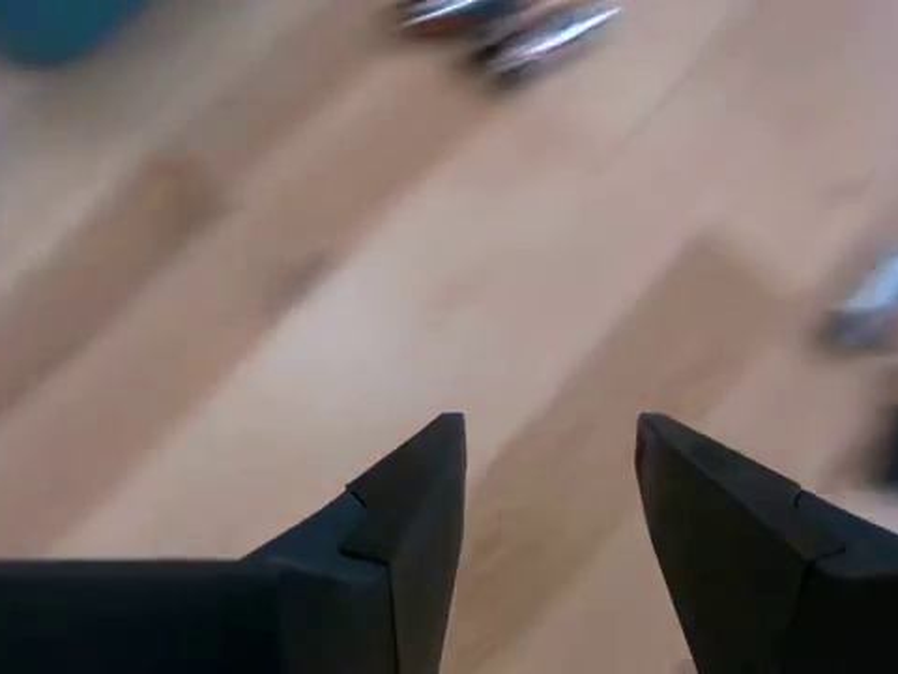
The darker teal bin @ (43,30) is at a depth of twenty centimetres.
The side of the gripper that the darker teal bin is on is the left.
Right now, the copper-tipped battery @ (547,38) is seventeen centimetres from the gripper tips.
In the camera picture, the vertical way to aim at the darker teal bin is up.
